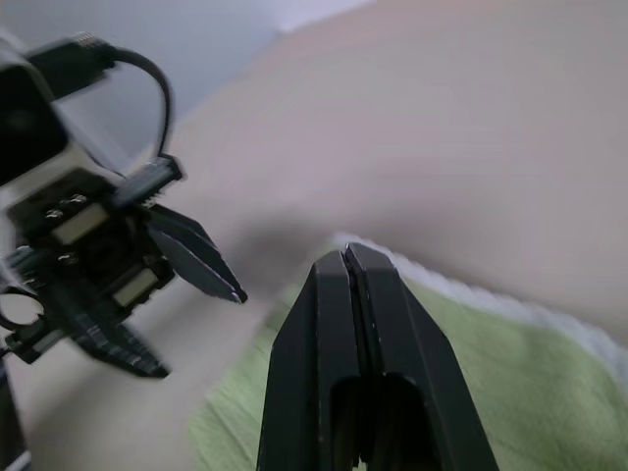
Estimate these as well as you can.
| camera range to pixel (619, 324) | 14.1 cm. |
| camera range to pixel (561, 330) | 14.9 cm. |
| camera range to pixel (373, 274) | 7.7 cm. |
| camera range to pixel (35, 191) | 15.8 cm. |
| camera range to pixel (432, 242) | 21.4 cm. |
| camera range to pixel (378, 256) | 8.6 cm. |
